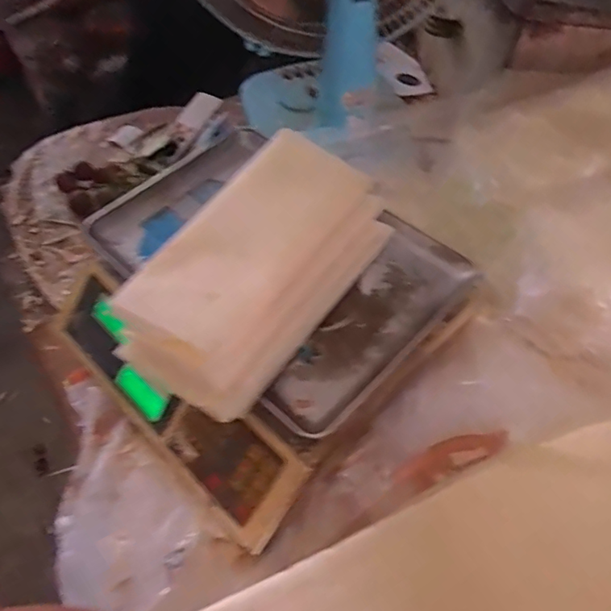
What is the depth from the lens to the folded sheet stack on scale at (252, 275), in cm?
44.8
